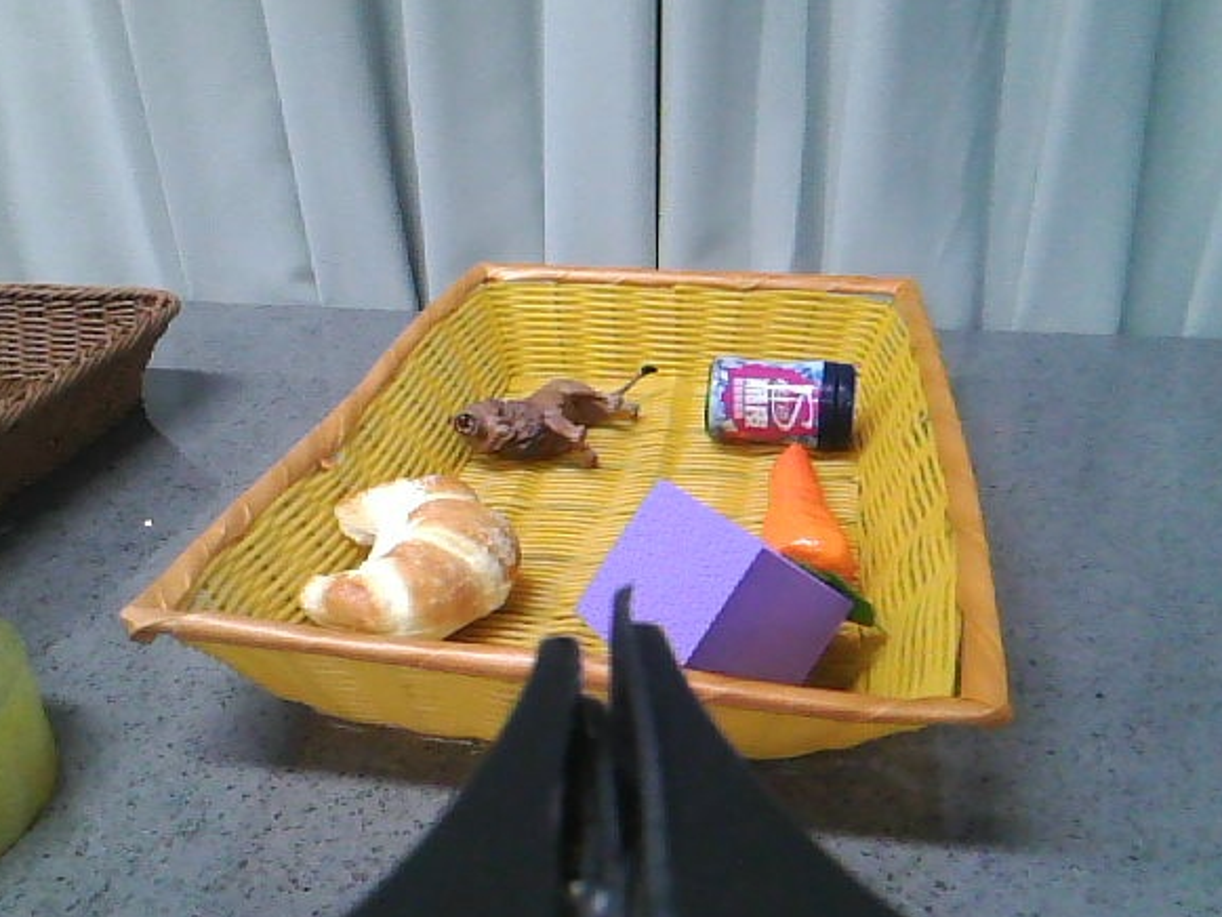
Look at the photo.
Tell me the width of the purple-labelled can in the real world.
A. 4.3 cm B. 2.7 cm
A.
Along the viewing direction, how far away is the croissant?
A. 40.7 cm B. 18.1 cm C. 61.1 cm D. 27.1 cm
A.
Can you tell me whether the purple-labelled can or the purple block is closer to the camera?
A. the purple block B. the purple-labelled can
A.
Give an estimate of the distance between the yellow basket at x=514, y=327 and the purple-labelled can at x=762, y=400.
A. 35.4 cm B. 18.9 cm
B.
